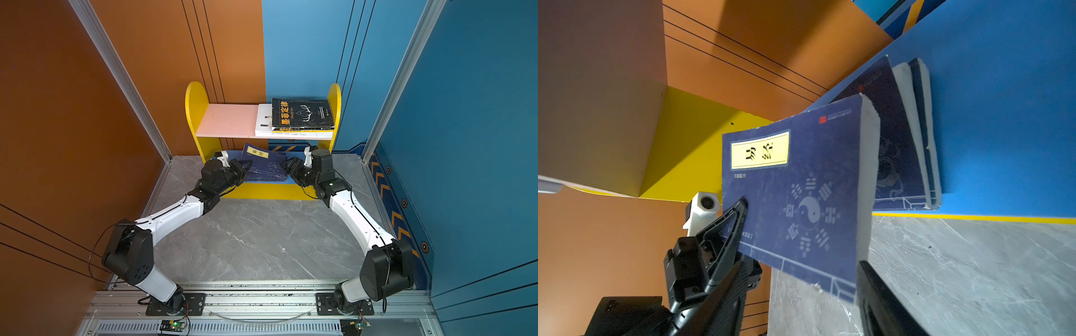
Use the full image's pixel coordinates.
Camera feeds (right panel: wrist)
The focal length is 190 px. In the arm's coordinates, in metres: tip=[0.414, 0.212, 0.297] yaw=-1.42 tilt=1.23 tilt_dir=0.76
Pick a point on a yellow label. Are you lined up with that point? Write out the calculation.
Yellow label: pixel (760, 151)
Where the gripper would land if lowered straight down: (992, 257)
Error right in the picture ≈ -0.088 m
Error up in the picture ≈ 0.102 m
Picture right, in the arm's axes = (cos(yaw), sin(yaw)) = (cos(-1.42), sin(-1.42)) = (0.150, -0.989)
Picture up, in the arm's axes = (-sin(yaw), cos(yaw)) = (0.989, 0.150)
Move = error right · picture right + error up · picture up = -0.088 · (0.150, -0.989) + 0.102 · (0.989, 0.150) = (0.088, 0.102) m
New position = tip + move = (0.414, 0.212) + (0.088, 0.102) = (0.502, 0.314) m
Length of the move = √(0.088² + 0.102²) = 0.135 m
Lined up (within 0.02 m)? 0.135 ≥ 0.02, so no
